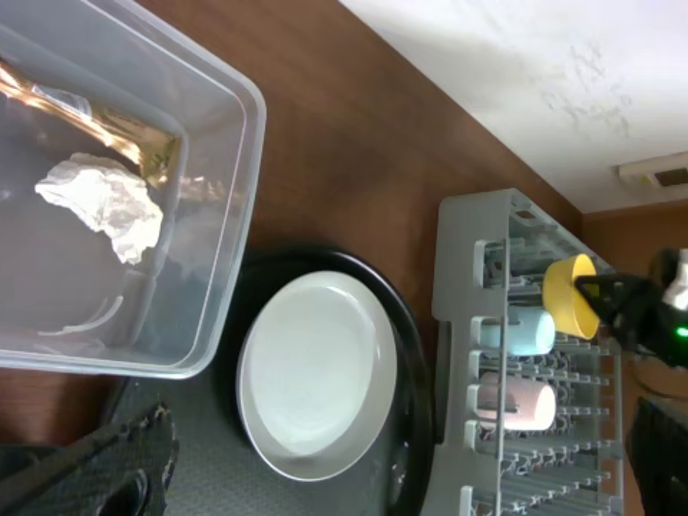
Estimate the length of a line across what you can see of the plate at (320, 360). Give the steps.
Physical span ≈ 18.7 cm
Edge pixels: (286, 475), (348, 275)
Apparent span = sqrt((348 - 286)^2 + (475 - 275)^2) = 209 px
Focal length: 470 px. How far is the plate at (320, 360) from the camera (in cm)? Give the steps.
Distance = focal length * physical span / apparent span = 470 * 18.7 / 209 = 42.1 cm
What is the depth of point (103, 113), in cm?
28.5
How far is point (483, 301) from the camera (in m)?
0.56
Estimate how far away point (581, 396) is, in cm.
83.2
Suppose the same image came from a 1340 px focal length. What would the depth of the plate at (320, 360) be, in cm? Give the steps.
Distance = focal length * physical span / apparent span = 1340 * 18.7 / 209 = 119.9 cm
